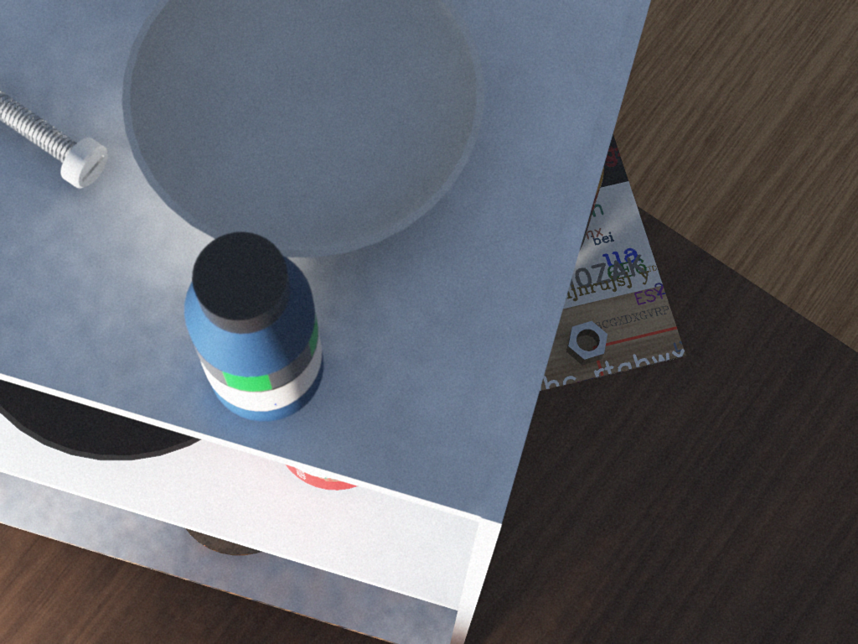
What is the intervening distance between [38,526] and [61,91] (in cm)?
47.7

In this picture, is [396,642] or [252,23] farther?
[396,642]

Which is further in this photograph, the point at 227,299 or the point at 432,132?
the point at 432,132

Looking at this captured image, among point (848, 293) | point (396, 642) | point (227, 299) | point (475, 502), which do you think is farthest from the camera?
point (848, 293)

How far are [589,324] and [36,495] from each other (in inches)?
15.82

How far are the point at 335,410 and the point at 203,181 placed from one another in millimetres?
103

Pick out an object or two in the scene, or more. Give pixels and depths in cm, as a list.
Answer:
- nut (591, 332): 103.5 cm
- bottle (254, 327): 46.0 cm

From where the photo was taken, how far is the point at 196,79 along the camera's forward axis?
0.573m

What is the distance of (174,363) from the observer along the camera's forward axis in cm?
54.6

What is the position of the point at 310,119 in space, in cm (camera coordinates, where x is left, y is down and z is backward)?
(4.7, -8.0, -57.6)

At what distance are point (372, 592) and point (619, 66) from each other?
1.609ft

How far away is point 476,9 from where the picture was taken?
598 millimetres

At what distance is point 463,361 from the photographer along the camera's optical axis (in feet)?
1.797

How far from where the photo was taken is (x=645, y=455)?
1.017 m

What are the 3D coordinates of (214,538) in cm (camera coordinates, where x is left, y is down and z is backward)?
(14.5, 14.6, -97.8)

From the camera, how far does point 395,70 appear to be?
1.904ft

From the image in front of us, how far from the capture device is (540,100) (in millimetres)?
585

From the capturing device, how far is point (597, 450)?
3.338 ft
